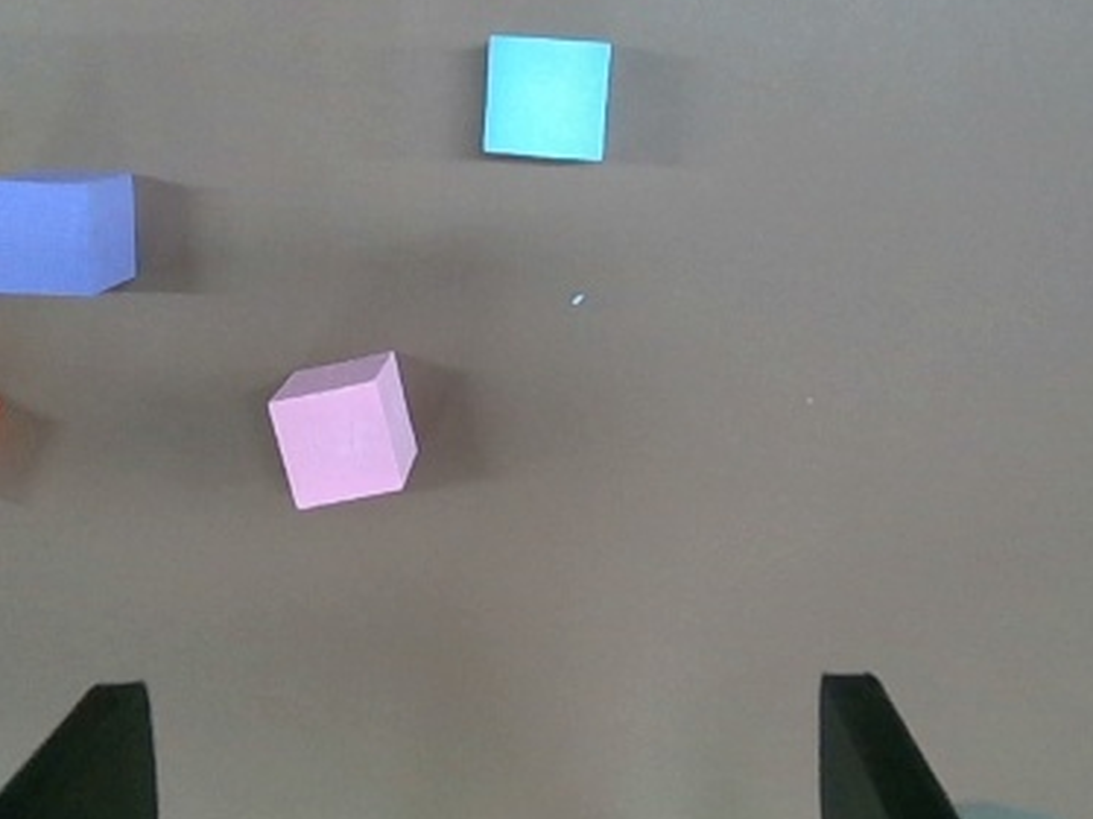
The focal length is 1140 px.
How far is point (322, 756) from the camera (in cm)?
71.0
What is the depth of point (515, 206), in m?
0.636
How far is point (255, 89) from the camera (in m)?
0.629
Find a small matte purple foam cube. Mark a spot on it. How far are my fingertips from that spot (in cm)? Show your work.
Where the fingertips would meet: pixel (488, 697), depth ~ 16.4 cm
Small matte purple foam cube: pixel (337, 413), depth ~ 59.1 cm
Forward = object depth - fingertip depth = 59.1 - 16.4 = 42.7 cm
Right of the fingertips ~ -10.7 cm
Down from the fingertips ~ 0.7 cm
Distance = sqrt(forward**2 + right**2 + down**2) = sqrt(42.7**2 + (-10.7)**2 + 0.7**2) = 44.0 cm
